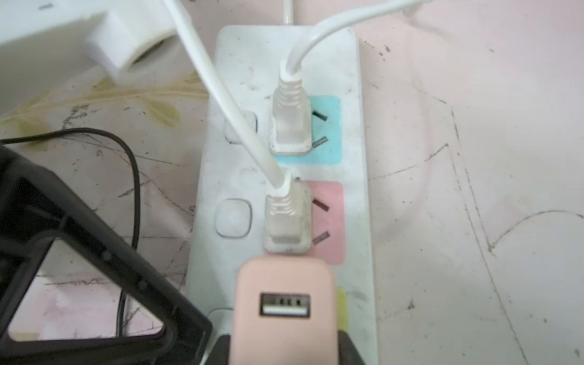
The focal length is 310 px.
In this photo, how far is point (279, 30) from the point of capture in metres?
0.173

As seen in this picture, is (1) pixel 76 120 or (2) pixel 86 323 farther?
(1) pixel 76 120

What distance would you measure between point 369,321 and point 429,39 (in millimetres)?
170

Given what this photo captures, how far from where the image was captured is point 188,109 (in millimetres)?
189

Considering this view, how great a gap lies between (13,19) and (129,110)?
111mm

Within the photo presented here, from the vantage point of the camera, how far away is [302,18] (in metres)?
0.211

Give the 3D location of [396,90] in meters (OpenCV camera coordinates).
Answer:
(0.064, -0.053, 0.195)

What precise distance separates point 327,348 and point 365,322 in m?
0.061

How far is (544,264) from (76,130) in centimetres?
26.9

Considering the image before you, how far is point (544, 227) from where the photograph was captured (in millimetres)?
172

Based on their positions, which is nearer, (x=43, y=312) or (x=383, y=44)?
(x=43, y=312)

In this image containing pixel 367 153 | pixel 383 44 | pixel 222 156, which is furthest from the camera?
pixel 383 44

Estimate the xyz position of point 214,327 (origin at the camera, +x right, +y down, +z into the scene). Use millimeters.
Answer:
(-32, 55, 127)

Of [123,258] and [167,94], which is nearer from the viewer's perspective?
[123,258]

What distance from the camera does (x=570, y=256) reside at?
16.8 cm

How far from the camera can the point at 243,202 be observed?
0.142 m

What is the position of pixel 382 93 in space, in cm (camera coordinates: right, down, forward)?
(5.5, -5.1, 19.4)

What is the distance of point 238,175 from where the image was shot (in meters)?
0.148

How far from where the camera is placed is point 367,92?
19.4 cm

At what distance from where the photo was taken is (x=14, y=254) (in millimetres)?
83

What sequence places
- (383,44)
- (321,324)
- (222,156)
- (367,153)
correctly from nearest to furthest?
(321,324) < (222,156) < (367,153) < (383,44)

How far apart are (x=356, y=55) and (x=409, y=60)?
0.052 m

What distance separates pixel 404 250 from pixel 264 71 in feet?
0.374
